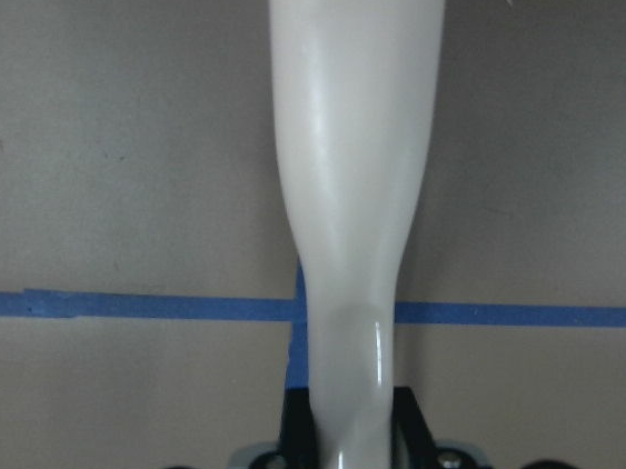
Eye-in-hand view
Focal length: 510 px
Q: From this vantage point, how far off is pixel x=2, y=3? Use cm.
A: 14.9
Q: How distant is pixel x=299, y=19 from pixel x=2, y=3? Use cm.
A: 9.6
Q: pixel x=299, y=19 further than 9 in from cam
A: no
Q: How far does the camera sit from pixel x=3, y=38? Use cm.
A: 15.3
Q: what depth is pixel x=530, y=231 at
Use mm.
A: 202
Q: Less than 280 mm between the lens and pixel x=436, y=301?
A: yes
